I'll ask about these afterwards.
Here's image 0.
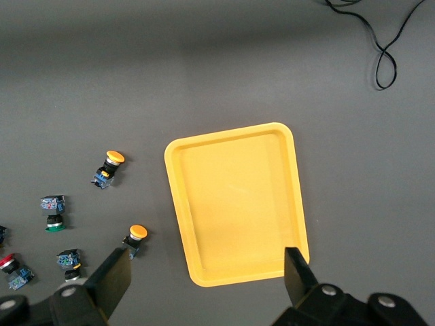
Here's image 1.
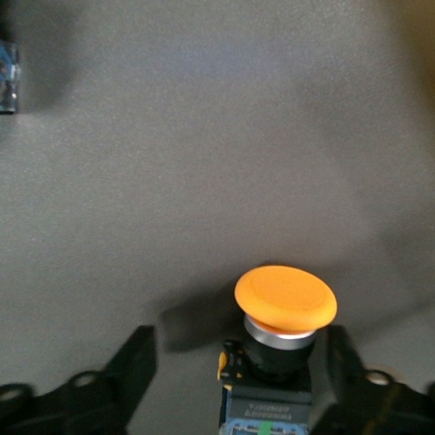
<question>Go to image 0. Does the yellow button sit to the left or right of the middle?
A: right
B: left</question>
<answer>B</answer>
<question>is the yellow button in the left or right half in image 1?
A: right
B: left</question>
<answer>A</answer>
